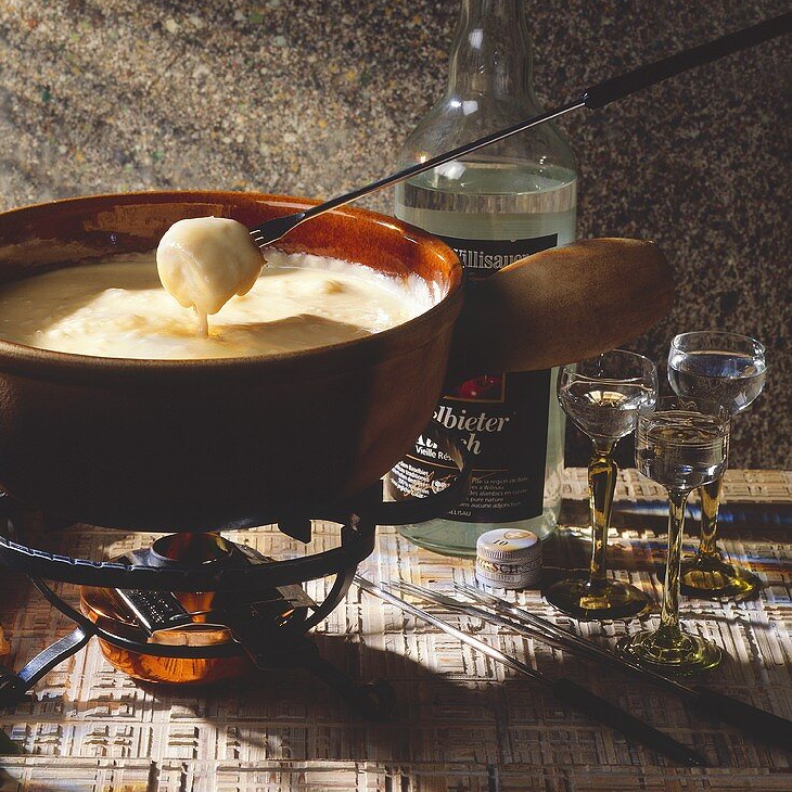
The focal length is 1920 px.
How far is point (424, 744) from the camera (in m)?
0.746
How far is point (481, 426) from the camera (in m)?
0.872
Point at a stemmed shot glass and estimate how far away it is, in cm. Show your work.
Location: (680, 471)
Opposite edges: (671, 674), (685, 399)
Size in pixels = sqrt((685 - 671)^2 + (674 - 399)^2) = 275 px
Physical size ≈ 11.1 cm
Depth = focal length * physical size / size in pixels = 1920 * 11.1 / 275 = 77.5 cm
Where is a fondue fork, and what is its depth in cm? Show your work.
Location: (554, 686)
Opposite edges: (354, 580), (707, 764)
Size in pixels = sqrt((707 - 354)^2 + (764 - 580)^2) = 398 px
Physical size ≈ 15.5 cm
Depth = focal length * physical size / size in pixels = 1920 * 15.5 / 398 = 74.8 cm
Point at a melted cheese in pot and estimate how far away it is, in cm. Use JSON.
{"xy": [169, 329], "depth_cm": 70.5}
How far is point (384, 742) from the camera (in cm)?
74.8
